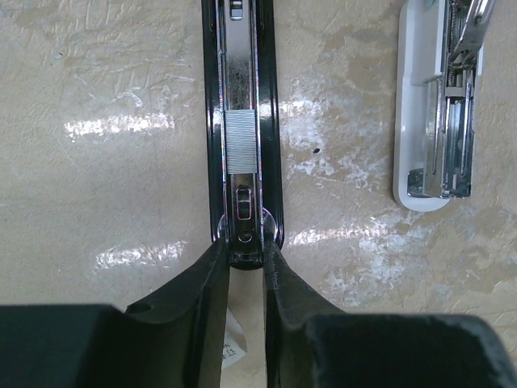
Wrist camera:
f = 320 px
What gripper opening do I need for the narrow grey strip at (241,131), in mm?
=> 14 millimeters
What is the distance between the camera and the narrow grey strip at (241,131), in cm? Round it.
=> 15 centimeters
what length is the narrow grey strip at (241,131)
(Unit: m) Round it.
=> 0.03 meters
